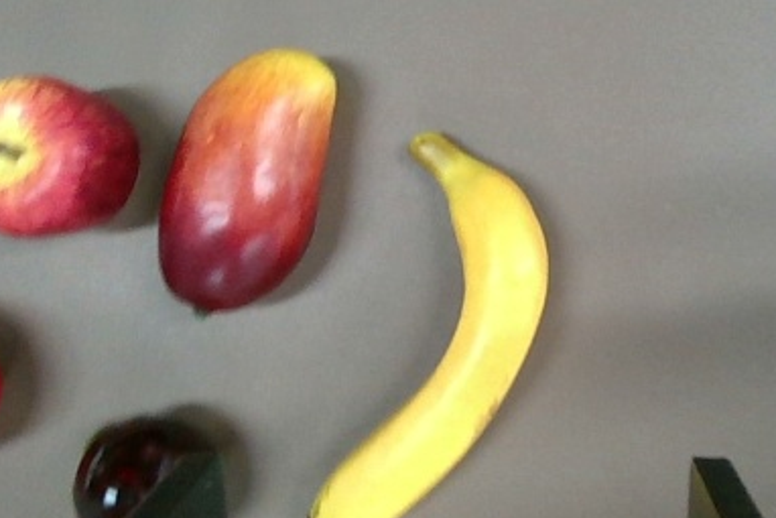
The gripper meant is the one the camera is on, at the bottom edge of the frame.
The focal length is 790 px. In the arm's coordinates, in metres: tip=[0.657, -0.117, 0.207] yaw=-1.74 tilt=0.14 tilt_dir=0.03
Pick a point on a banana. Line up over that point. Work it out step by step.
Banana: pixel (460, 338)
Going straight down, the gripper lands at: (494, 364)
Offset right in the image: about -0.015 m
Offset up in the image: about 0.012 m
Image right, in the arm's axes = (cos(yaw), sin(yaw)) = (cos(-1.74), sin(-1.74)) = (-0.168, -0.986)
Image up, in the arm's axes = (-sin(yaw), cos(yaw)) = (0.986, -0.168)
Move = offset right * image right + offset up * image up = -0.015 * (-0.168, -0.986) + 0.012 * (0.986, -0.168) = (0.014, 0.013) m
Target = tip + move = (0.657, -0.117) + (0.014, 0.013) = (0.671, -0.104) m
Distance to move = sqrt(0.014^2 + 0.013^2) = 0.019 m
Lined up to begin with (within 0.02 m)? 0.019 < 0.02, so yes
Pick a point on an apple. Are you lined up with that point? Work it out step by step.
Apple: pixel (37, 151)
Going straight down, the gripper lands at: (494, 364)
Offset right in the image: about -0.184 m
Offset up in the image: about 0.092 m
Image right, in the arm's axes = (cos(yaw), sin(yaw)) = (cos(-1.74), sin(-1.74)) = (-0.168, -0.986)
Image up, in the arm's axes = (-sin(yaw), cos(yaw)) = (0.986, -0.168)
Move = offset right * image right + offset up * image up = -0.184 * (-0.168, -0.986) + 0.092 * (0.986, -0.168) = (0.122, 0.166) m
Target = tip + move = (0.657, -0.117) + (0.122, 0.166) = (0.779, 0.049) m
Distance to move = sqrt(0.122^2 + 0.166^2) = 0.206 m
Lined up (within 0.02 m)? 0.206 >= 0.02, so no
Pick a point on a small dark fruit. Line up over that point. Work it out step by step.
Small dark fruit: pixel (126, 470)
Going straight down, the gripper lands at: (494, 364)
Offset right in the image: about -0.155 m
Offset up in the image: about -0.041 m
Image right, in the arm's axes = (cos(yaw), sin(yaw)) = (cos(-1.74), sin(-1.74)) = (-0.168, -0.986)
Image up, in the arm's axes = (-sin(yaw), cos(yaw)) = (0.986, -0.168)
Move = offset right * image right + offset up * image up = -0.155 * (-0.168, -0.986) + (-0.041) * (0.986, -0.168) = (-0.014, 0.160) m
Target = tip + move = (0.657, -0.117) + (-0.014, 0.160) = (0.643, 0.043) m
Distance to move = sqrt((-0.014)^2 + 0.160^2) = 0.161 m
Lined up to begin with (within 0.02 m)? 0.161 >= 0.02, so no
